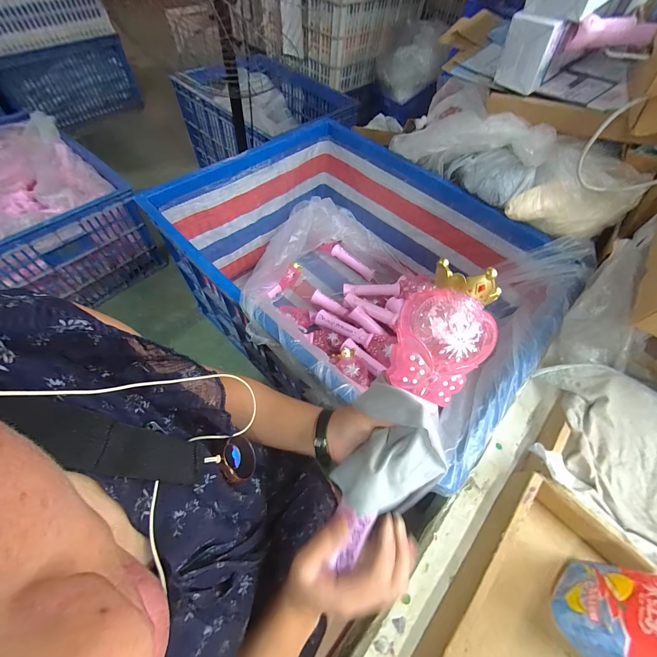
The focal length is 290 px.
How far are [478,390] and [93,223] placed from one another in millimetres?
1371

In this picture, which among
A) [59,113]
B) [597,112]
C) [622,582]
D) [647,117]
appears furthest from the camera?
[59,113]

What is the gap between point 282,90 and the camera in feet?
5.736

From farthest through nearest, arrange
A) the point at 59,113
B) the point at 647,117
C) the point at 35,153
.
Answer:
the point at 59,113 → the point at 35,153 → the point at 647,117

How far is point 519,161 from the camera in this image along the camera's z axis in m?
0.653

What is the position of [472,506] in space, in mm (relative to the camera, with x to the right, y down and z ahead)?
(200, 247, 406)

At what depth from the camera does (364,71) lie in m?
1.810

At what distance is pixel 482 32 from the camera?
0.756m

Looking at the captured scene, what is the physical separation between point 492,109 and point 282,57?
5.222 feet

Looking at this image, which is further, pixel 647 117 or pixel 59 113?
pixel 59 113

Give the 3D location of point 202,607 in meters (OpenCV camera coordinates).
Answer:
(-0.094, 0.207, 0.218)

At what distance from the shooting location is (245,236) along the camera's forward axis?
3.027ft

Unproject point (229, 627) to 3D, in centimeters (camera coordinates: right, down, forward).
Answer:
(-8.0, 24.3, 23.8)

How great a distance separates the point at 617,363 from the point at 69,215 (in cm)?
158.4

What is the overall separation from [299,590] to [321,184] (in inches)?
41.14

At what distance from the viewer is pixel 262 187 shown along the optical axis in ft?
2.807

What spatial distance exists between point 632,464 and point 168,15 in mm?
2625

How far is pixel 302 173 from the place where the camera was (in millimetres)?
927

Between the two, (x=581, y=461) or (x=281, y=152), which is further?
(x=281, y=152)

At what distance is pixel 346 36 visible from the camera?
1.512 m

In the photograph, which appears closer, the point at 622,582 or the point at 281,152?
the point at 622,582

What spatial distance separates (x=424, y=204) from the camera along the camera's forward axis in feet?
2.759

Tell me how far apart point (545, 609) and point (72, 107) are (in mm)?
2989
